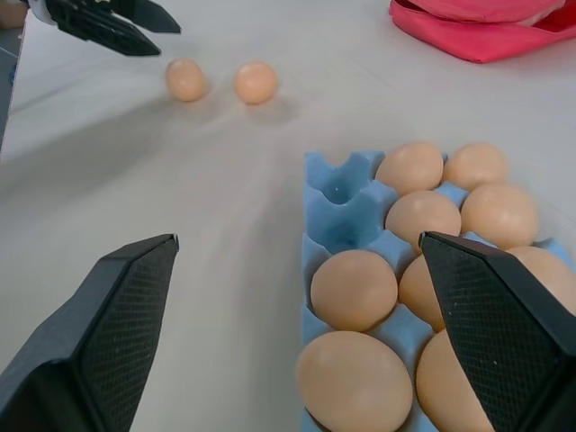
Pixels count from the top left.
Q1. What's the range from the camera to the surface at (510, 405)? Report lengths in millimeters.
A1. 64 mm

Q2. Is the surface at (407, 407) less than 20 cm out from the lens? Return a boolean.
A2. true

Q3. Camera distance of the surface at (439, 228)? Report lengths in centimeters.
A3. 18.7 cm

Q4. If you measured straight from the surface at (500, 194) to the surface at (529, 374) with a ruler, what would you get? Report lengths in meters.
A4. 0.163 m

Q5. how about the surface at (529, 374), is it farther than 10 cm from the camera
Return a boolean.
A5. false

